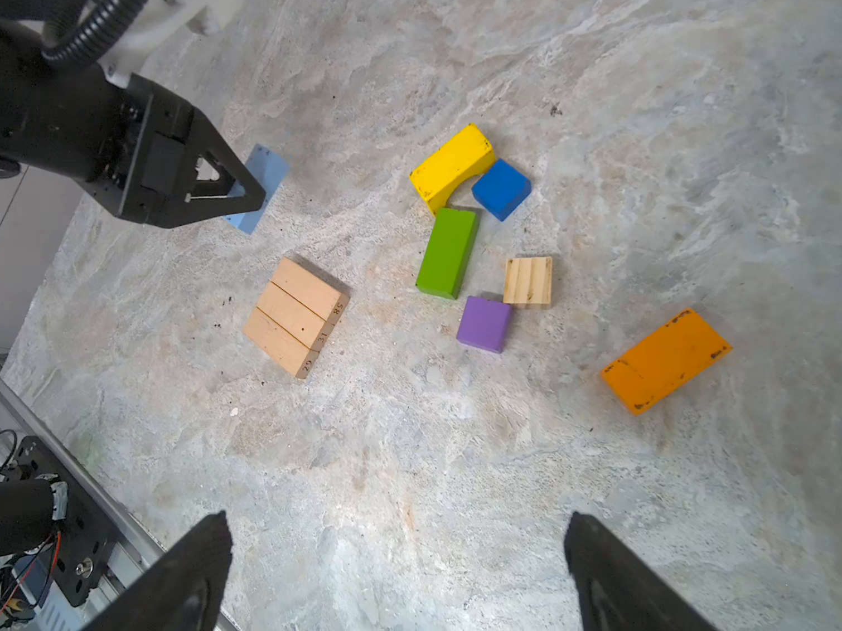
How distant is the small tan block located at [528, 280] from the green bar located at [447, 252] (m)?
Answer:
Around 0.060 m, point to point.
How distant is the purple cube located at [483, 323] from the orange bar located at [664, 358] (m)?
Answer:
Around 0.102 m, point to point.
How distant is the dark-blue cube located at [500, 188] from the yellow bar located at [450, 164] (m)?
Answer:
Around 0.040 m, point to point.
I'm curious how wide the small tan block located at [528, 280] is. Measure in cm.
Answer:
About 2.9 cm across.
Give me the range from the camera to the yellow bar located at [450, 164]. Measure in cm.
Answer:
Its depth is about 27.2 cm.
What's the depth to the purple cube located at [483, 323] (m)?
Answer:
It's 0.251 m away.
